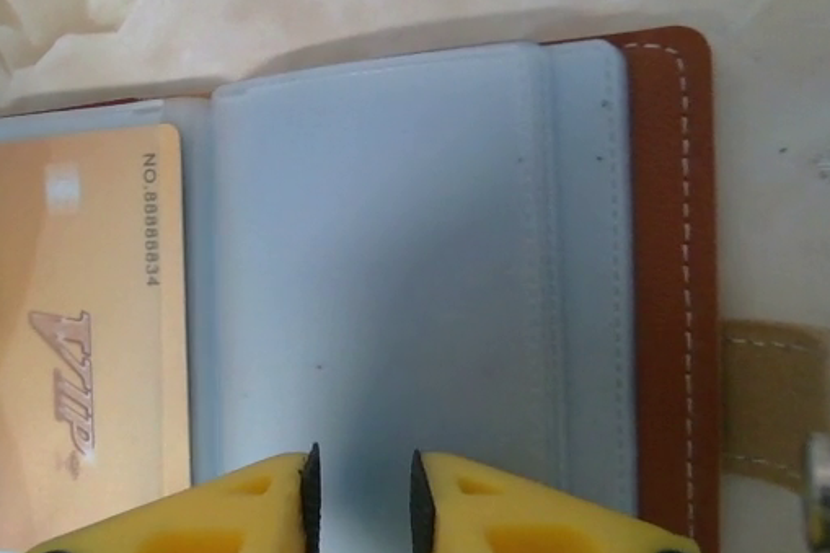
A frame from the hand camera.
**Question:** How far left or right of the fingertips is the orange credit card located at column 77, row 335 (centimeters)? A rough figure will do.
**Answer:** Left 6 cm

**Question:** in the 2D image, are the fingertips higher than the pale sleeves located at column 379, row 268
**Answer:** No

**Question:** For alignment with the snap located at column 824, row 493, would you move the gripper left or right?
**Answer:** Right

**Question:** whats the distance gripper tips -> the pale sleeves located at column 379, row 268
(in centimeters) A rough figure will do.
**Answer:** Roughly 3 cm

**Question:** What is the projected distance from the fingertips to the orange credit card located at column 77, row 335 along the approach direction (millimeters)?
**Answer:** Roughly 35 mm

